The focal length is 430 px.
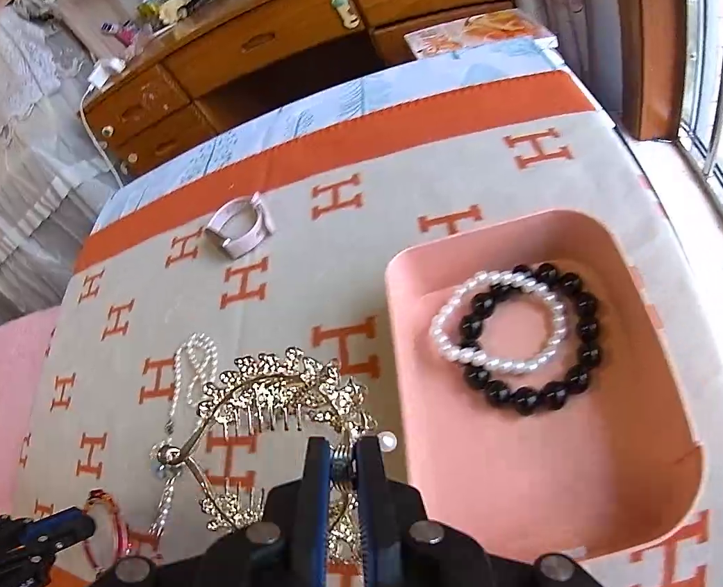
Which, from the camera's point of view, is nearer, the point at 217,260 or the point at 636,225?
the point at 636,225

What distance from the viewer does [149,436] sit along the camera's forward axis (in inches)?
11.78

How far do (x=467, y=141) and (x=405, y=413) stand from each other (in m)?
0.250

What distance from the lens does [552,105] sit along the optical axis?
32.9 cm

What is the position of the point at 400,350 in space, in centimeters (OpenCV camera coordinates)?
(1.9, 2.8, 20.9)

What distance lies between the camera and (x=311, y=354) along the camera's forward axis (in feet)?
0.930

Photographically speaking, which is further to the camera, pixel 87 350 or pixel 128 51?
pixel 128 51

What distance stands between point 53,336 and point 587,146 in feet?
2.063

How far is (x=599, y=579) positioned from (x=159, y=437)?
1.038ft

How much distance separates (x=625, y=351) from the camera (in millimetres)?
196

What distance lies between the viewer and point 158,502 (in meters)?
0.262

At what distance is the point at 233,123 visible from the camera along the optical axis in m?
1.120

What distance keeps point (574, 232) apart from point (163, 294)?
35.8cm

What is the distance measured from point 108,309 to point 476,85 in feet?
1.509

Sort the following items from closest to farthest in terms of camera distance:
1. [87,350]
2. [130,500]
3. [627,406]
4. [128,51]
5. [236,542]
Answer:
[236,542] → [627,406] → [130,500] → [87,350] → [128,51]

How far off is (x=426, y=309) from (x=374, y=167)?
16.3cm

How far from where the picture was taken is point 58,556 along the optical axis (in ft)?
0.873

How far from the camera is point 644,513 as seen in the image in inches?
5.96

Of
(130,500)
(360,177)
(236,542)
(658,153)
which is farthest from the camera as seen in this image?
(658,153)

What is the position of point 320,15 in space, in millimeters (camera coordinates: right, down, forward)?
(-83, -635, 812)

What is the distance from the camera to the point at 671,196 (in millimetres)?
621

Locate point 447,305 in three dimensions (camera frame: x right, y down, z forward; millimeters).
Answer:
(50, 7, 246)
